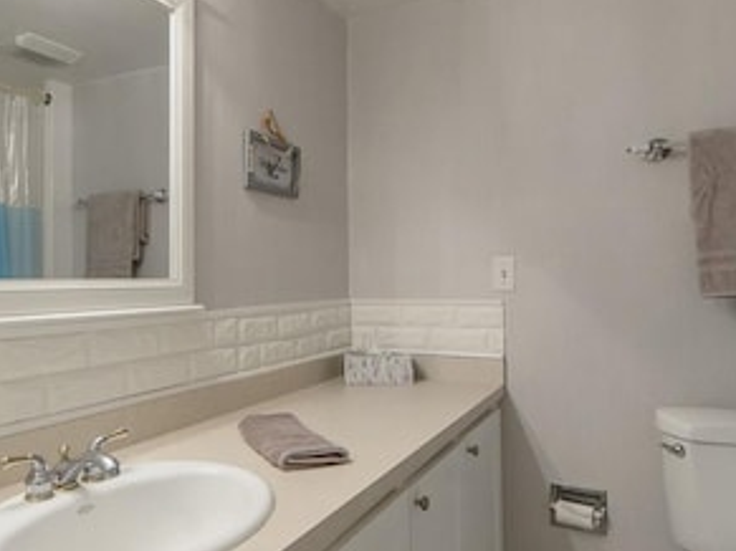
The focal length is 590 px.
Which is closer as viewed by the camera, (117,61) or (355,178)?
(117,61)

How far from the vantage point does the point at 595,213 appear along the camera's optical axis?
6.17 ft

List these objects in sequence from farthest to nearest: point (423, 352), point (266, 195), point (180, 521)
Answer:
point (423, 352) → point (266, 195) → point (180, 521)

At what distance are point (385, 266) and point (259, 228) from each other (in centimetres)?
61

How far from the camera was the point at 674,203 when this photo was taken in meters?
1.80

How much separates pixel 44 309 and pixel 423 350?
132 centimetres

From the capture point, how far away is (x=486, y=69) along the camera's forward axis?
199 centimetres

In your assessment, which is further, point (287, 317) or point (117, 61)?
point (287, 317)

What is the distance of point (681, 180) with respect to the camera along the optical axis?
180cm

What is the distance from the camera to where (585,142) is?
1.89 m

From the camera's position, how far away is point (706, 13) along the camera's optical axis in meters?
1.76

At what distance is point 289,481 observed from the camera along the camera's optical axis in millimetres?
1045

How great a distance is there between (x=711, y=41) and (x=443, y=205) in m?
0.89

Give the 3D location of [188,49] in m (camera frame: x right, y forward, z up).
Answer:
(-0.45, 1.37, 0.56)

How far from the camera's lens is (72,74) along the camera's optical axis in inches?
44.5

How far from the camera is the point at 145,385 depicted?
4.16 ft

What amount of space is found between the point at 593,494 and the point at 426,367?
610 millimetres

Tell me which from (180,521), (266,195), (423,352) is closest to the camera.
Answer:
(180,521)

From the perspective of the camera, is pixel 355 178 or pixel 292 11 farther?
pixel 355 178

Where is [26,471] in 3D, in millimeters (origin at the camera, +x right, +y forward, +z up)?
(-613, 996, -346)

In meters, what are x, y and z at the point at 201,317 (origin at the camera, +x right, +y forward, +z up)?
(-0.43, 1.45, -0.10)

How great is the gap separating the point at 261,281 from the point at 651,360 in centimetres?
116

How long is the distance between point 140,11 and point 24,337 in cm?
78
